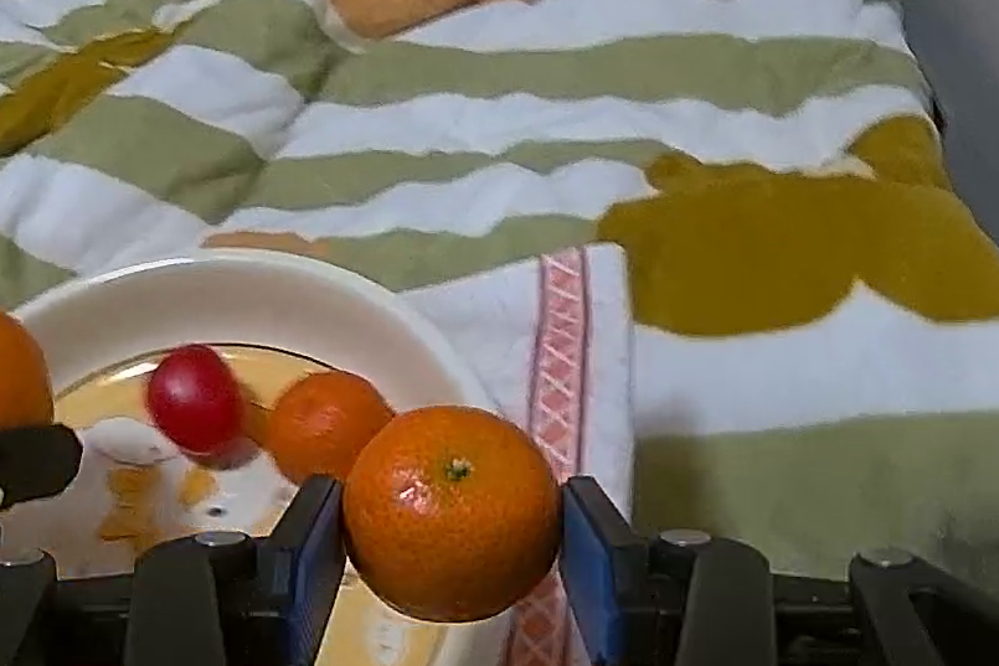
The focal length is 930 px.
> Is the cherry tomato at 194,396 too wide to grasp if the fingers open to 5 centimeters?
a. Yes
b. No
b.
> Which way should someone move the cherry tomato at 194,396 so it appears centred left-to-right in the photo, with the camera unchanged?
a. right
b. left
a.
